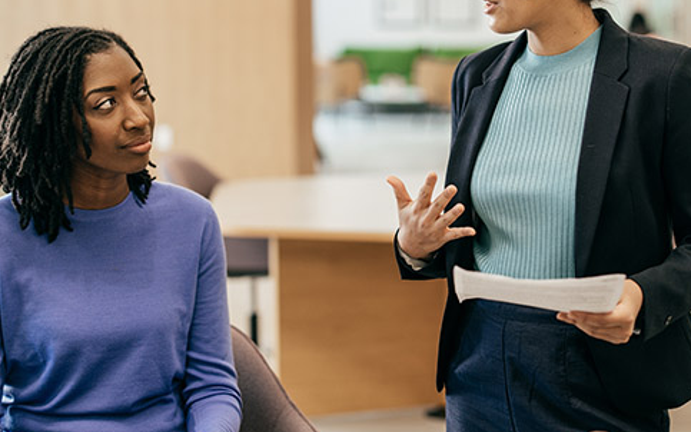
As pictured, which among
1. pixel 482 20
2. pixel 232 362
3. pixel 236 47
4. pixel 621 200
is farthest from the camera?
pixel 482 20

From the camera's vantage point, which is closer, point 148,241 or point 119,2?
point 148,241

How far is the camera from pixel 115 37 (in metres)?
1.95

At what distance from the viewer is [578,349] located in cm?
172

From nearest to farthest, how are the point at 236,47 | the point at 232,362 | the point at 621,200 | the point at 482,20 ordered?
1. the point at 621,200
2. the point at 232,362
3. the point at 236,47
4. the point at 482,20

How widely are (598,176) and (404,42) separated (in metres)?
16.4

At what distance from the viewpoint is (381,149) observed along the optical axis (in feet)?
40.9

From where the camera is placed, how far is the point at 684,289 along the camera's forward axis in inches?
64.3

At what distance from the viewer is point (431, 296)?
14.3 ft

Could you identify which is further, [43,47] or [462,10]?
[462,10]

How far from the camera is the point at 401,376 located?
439 cm

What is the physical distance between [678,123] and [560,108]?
0.62ft

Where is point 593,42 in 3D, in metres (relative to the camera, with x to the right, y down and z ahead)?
(0.39, -0.27, 1.78)

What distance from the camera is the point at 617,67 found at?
172cm

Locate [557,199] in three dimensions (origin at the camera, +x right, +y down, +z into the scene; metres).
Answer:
(0.32, -0.02, 1.71)

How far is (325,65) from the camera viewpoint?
52.2 ft

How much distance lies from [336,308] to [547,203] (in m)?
2.61

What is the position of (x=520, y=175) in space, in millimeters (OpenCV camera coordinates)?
(270, -63, 1755)

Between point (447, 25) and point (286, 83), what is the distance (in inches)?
447

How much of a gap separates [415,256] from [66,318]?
0.55 metres

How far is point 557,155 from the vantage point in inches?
68.2

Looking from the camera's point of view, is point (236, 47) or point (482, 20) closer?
point (236, 47)
